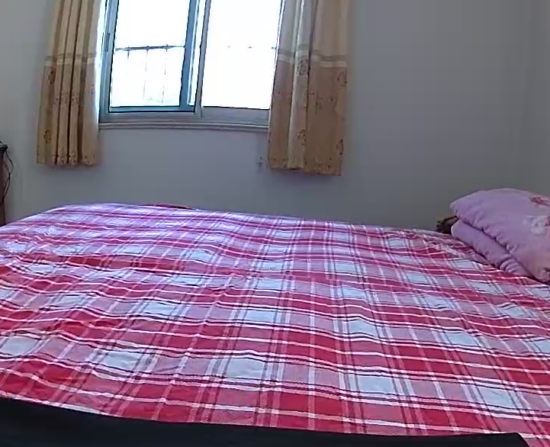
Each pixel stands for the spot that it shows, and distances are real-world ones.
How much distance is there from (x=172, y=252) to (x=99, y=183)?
167.3cm

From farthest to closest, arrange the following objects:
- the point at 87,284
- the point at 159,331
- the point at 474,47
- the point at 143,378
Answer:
1. the point at 474,47
2. the point at 87,284
3. the point at 159,331
4. the point at 143,378

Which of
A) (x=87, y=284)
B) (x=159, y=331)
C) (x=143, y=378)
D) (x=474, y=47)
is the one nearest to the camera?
(x=143, y=378)

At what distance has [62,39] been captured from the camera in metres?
2.293

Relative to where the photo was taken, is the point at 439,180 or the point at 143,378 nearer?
the point at 143,378

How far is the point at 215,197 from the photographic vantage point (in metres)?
2.490

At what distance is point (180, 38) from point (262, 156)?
84.3 centimetres

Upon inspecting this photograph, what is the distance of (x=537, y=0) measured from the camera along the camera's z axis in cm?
203.0

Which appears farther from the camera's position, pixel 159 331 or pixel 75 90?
pixel 75 90

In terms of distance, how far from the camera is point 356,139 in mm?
2364

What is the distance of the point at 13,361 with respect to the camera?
52.7 cm

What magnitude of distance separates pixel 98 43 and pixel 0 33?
2.547 ft

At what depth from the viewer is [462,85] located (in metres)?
2.267

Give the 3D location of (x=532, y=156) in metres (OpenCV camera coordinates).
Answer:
(1.263, -0.397, 2.093)

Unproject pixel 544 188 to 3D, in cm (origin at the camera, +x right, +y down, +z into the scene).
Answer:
(123.1, -22.3, 192.7)

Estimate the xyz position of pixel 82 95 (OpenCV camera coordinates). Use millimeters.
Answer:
(-1035, -749, 2378)

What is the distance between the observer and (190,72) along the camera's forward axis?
2468mm

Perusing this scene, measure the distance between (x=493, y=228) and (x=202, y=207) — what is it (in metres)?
1.594

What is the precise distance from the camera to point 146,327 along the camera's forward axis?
668 millimetres

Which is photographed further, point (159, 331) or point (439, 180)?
point (439, 180)

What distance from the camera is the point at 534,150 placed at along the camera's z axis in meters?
2.078

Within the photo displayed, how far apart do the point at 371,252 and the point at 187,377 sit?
0.800 m

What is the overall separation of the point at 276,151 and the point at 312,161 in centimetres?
18.2
